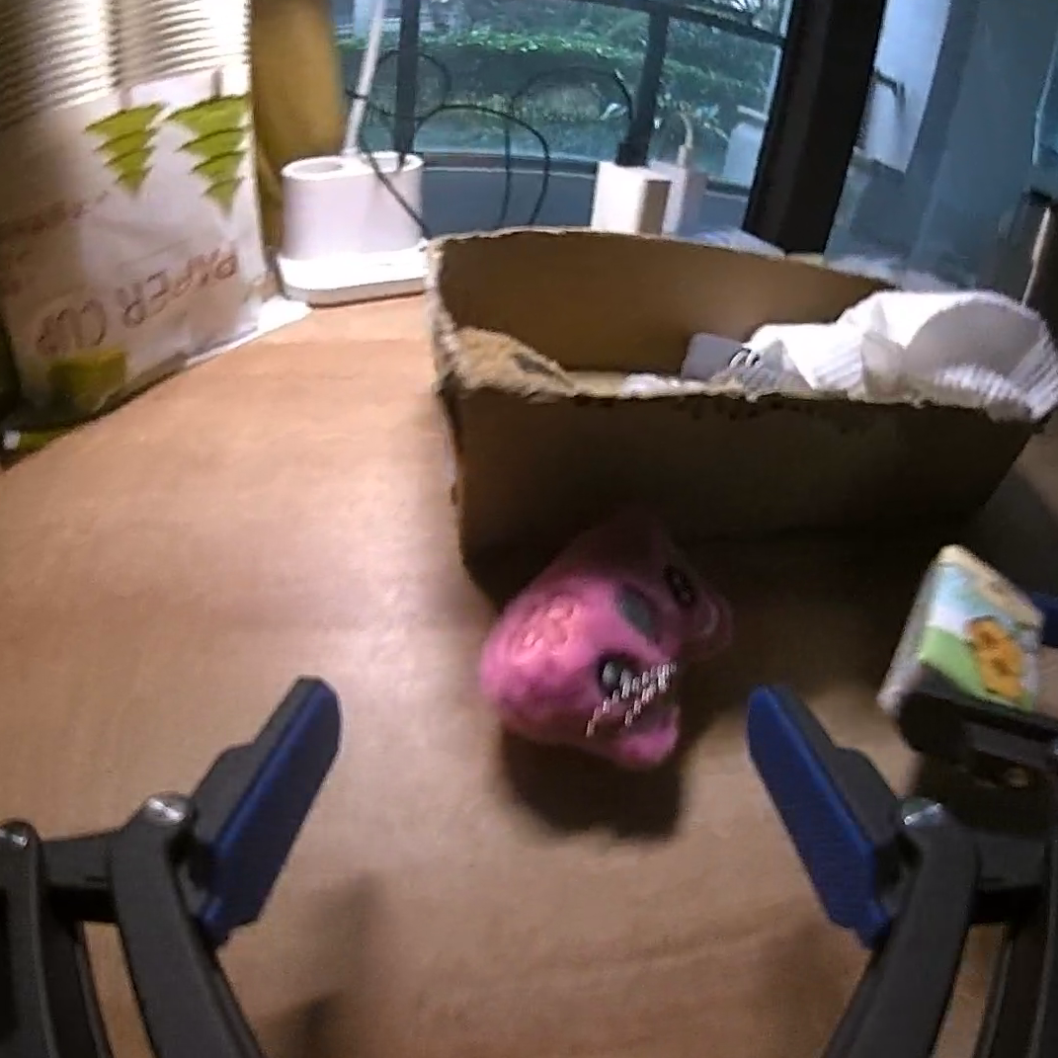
Query: To reach the pink plush toy, which vertical direction in the picture must the cardboard box @ (544, 322) travel?
Result: Down.
Query: Answer farther or closer: relative to the camera, which way must the pink plush toy move to reach the cardboard box @ (544, 322)?
Result: Farther.
Query: Robot gripper fingers open to 20 millimetres: is the pink plush toy too wide to fit between them? (Y/N)
Result: Y.
